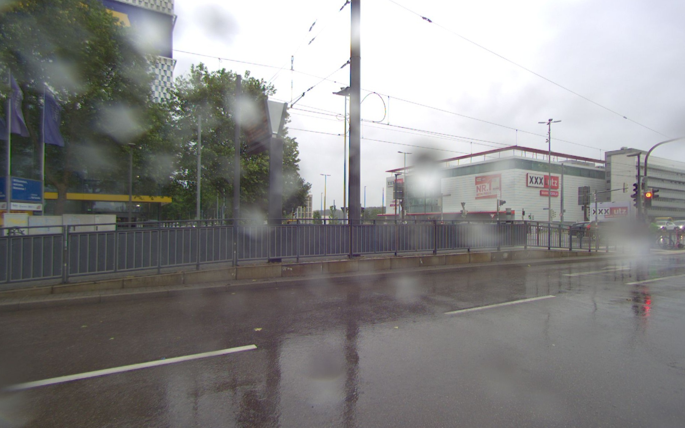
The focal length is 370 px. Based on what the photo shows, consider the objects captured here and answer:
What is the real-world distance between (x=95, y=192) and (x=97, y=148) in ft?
65.3

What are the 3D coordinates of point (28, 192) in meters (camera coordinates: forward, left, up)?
(26.29, 21.98, 1.44)

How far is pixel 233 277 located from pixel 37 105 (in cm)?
3747

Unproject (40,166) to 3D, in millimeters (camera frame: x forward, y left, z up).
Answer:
(27590, 22172, 3322)

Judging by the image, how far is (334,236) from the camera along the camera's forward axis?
9.06m

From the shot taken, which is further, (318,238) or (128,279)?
(318,238)

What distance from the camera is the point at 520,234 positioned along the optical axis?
12.9 m

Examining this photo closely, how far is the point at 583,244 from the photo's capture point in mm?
14843

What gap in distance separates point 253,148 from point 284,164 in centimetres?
2974

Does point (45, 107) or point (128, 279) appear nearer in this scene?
point (128, 279)

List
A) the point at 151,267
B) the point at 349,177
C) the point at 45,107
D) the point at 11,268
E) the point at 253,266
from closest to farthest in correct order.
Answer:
the point at 11,268, the point at 151,267, the point at 253,266, the point at 349,177, the point at 45,107

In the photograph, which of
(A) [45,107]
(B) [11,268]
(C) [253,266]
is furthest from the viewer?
(A) [45,107]

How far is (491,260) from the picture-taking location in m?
11.2

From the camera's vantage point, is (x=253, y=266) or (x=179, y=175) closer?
(x=253, y=266)

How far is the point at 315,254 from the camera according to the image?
9019mm

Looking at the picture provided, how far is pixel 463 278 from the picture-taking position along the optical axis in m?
11.2

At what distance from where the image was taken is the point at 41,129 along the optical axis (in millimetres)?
27655

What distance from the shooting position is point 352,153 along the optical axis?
9742mm

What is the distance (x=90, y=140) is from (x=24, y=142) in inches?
230

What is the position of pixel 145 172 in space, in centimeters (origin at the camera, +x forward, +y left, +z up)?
(3003, 1579, 319)

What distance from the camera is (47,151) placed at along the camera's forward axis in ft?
107

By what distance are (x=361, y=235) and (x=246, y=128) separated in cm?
391

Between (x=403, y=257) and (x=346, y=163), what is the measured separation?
2827mm
